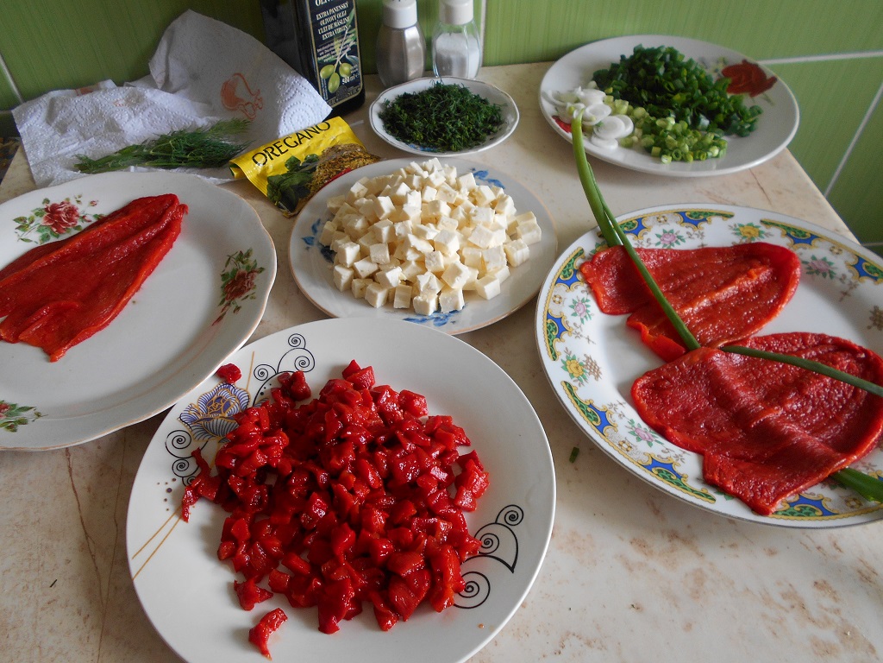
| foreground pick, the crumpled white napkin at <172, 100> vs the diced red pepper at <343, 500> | The diced red pepper |
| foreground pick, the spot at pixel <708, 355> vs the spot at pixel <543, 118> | The spot at pixel <708, 355> |
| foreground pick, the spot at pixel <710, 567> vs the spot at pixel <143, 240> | The spot at pixel <710, 567> |
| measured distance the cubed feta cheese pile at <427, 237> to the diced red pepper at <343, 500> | 20.0 cm |
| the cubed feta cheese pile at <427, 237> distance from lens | 57.8 cm |
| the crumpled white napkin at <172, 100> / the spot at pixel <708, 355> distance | 49.9 cm |
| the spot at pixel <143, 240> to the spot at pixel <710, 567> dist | 45.2 cm |
